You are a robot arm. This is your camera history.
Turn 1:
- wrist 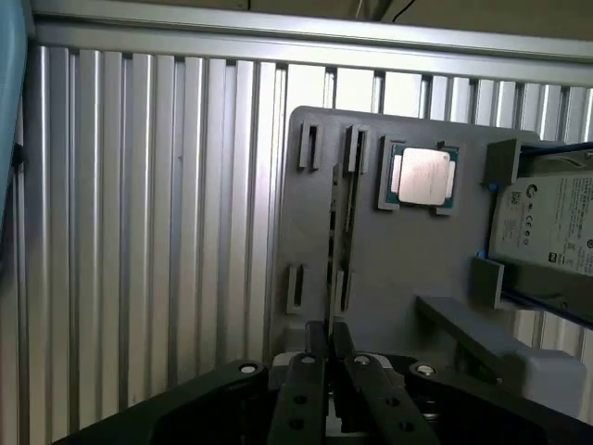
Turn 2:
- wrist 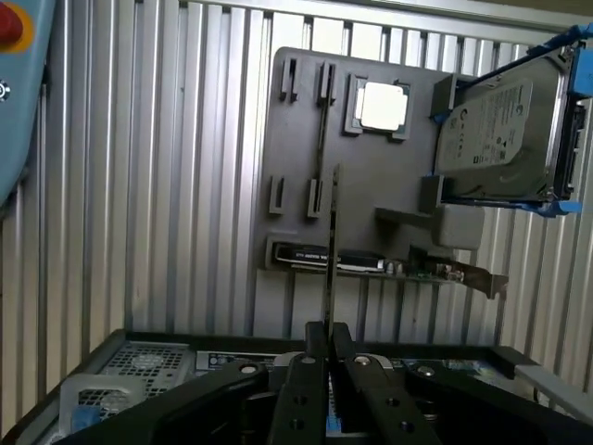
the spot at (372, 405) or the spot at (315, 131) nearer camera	spot at (372, 405)
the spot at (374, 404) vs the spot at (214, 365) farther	spot at (214, 365)
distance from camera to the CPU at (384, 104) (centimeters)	34.8
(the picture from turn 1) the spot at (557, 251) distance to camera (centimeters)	22.8
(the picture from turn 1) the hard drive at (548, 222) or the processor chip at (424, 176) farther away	processor chip
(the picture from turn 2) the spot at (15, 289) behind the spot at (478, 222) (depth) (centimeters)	10.6
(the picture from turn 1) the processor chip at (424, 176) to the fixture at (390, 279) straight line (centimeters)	8.7
